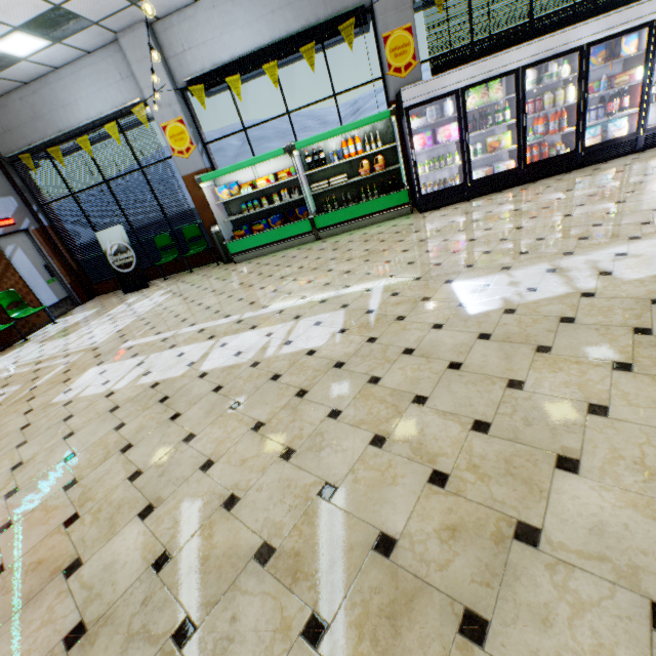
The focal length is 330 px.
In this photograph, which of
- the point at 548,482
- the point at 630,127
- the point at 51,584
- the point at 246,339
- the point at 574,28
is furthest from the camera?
the point at 630,127

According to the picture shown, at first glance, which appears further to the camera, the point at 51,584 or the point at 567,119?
the point at 567,119

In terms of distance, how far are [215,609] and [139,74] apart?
370 inches

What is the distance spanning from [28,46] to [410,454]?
31.5 feet

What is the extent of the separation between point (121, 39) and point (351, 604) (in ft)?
32.6

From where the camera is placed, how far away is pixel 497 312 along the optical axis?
9.77 ft

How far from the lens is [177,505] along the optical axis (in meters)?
2.13

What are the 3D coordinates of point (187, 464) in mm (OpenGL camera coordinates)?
(-1047, -1016, -2436)

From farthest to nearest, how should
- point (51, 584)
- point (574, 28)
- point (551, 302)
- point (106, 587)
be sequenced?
point (574, 28) > point (551, 302) > point (51, 584) > point (106, 587)

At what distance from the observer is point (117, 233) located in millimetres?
8469

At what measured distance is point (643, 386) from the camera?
188cm

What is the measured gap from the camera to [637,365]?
203cm

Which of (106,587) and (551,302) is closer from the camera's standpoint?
(106,587)

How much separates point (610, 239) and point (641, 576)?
140 inches

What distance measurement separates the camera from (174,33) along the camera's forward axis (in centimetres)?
684

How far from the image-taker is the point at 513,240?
4316 millimetres

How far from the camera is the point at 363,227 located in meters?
7.51

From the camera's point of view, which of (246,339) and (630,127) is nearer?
(246,339)

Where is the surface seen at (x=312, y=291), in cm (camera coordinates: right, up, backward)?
(-24, 54, -487)

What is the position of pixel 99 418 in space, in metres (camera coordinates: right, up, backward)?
(-2.38, -0.95, -3.42)

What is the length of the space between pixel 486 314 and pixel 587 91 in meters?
5.91

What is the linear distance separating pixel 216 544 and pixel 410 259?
4.14 m

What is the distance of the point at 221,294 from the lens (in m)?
6.16
